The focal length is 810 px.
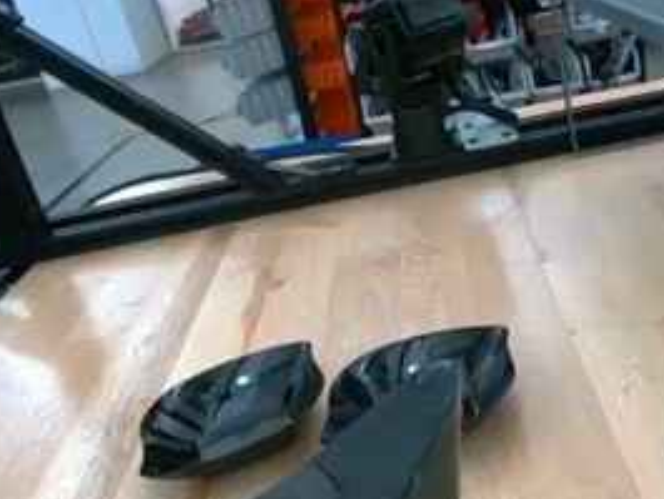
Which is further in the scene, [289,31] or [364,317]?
[289,31]

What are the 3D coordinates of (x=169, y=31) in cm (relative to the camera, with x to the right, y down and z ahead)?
(-82.0, -113.7, 444.2)

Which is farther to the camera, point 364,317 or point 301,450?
point 364,317

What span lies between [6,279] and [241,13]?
1.83m

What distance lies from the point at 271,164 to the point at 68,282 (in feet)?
0.65

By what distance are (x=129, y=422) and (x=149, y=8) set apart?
4.20 m

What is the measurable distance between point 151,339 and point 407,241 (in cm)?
18.9

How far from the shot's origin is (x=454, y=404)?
8.9cm

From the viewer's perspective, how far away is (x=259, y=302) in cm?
57.2

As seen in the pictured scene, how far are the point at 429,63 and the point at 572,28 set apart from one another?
1.63 m

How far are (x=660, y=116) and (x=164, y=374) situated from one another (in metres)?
0.46

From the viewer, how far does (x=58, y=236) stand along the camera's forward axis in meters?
0.76

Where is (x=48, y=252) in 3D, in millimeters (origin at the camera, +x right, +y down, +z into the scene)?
(-240, 2, 761)

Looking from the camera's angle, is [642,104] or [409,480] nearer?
[409,480]

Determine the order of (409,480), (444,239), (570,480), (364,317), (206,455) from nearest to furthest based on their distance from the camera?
1. (409,480)
2. (570,480)
3. (206,455)
4. (364,317)
5. (444,239)

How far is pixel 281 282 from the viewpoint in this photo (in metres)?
0.59

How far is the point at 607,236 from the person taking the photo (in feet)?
1.73

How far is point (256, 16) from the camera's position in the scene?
7.941ft

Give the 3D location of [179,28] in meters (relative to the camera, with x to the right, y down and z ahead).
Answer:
(-0.765, -1.145, 4.414)

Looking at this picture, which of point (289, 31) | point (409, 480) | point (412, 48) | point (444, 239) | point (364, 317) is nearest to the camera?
point (409, 480)

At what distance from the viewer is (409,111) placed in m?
0.71

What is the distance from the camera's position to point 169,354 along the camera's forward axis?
534 mm

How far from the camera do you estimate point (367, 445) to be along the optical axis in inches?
3.07
